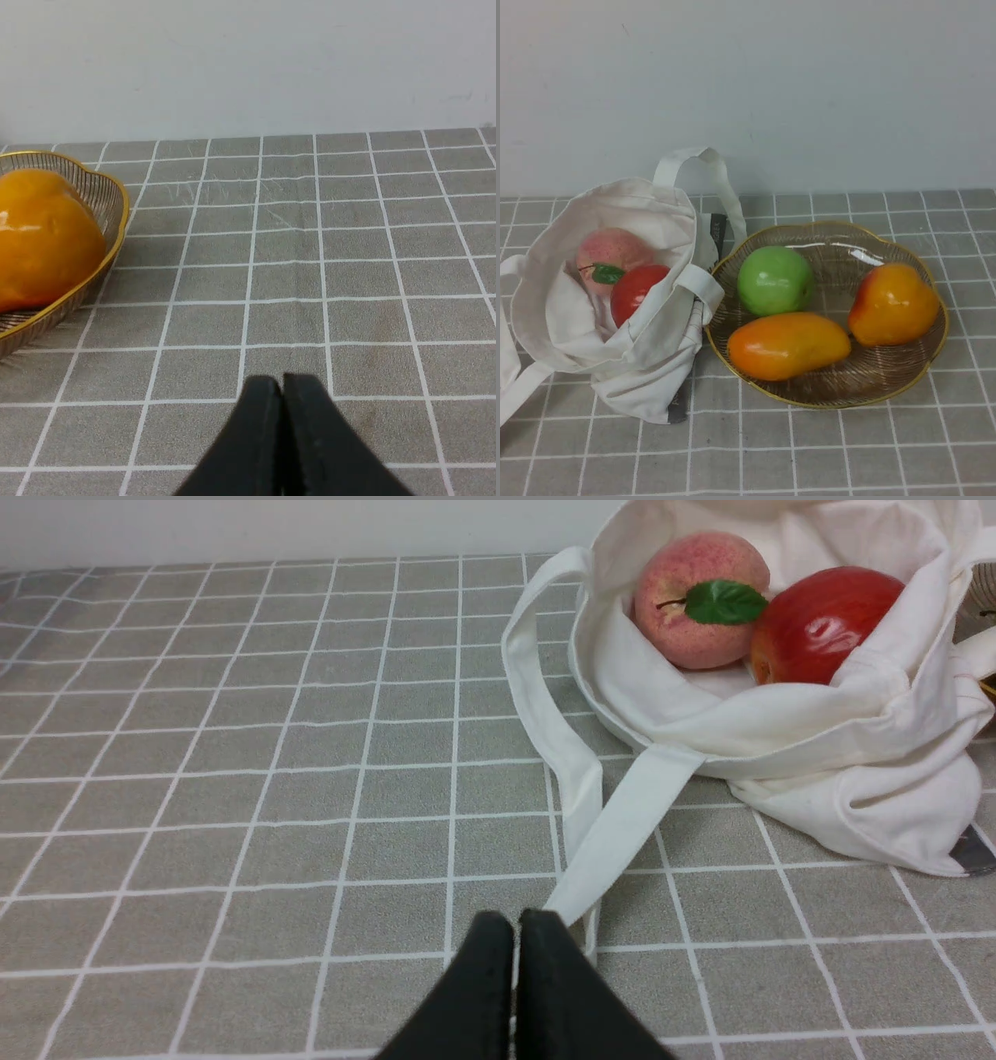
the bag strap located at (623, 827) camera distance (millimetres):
285
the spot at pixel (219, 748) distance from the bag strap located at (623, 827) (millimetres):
219
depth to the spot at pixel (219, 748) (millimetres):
371
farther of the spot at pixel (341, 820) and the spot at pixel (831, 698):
spot at pixel (341, 820)
